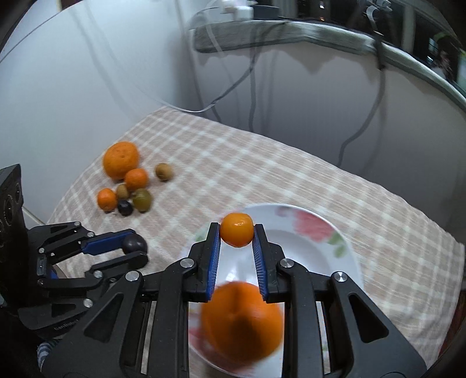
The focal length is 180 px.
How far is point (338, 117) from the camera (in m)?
0.32
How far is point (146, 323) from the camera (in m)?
0.05
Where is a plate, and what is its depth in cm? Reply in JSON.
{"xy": [347, 256], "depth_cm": 14.0}
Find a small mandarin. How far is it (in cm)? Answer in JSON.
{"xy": [236, 229], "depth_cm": 11.0}
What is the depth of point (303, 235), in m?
0.17
